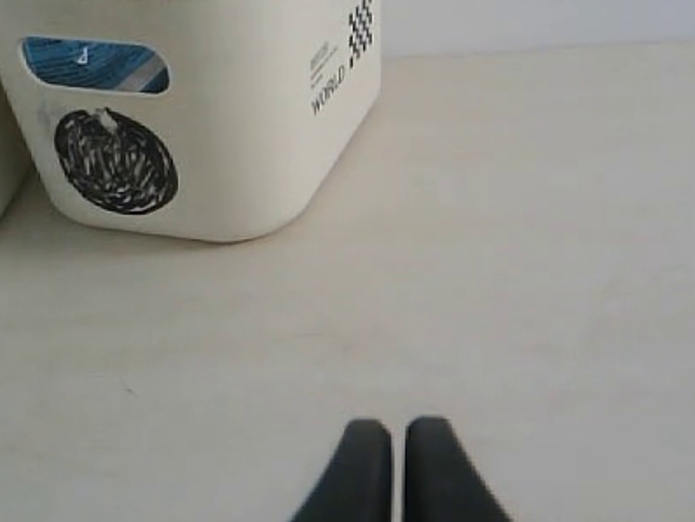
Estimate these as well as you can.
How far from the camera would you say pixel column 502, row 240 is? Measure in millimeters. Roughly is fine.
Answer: The range from the camera to pixel column 502, row 240 is 463 mm.
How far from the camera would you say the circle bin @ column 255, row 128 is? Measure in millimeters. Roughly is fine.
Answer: The range from the camera to the circle bin @ column 255, row 128 is 434 mm.
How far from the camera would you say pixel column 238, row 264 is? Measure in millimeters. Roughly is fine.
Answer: The range from the camera to pixel column 238, row 264 is 464 mm.
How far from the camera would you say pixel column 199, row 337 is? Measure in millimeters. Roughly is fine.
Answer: The range from the camera to pixel column 199, row 337 is 417 mm.
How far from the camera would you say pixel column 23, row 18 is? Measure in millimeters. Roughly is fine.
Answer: The range from the camera to pixel column 23, row 18 is 414 mm.
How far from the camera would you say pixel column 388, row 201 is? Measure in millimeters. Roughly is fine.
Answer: The range from the camera to pixel column 388, row 201 is 504 mm.
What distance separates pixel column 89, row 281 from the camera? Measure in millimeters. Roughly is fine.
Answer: Pixel column 89, row 281 appears at a camera distance of 461 mm.
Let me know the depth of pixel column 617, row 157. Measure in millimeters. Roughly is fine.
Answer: Seen from the camera, pixel column 617, row 157 lies at a depth of 526 mm.
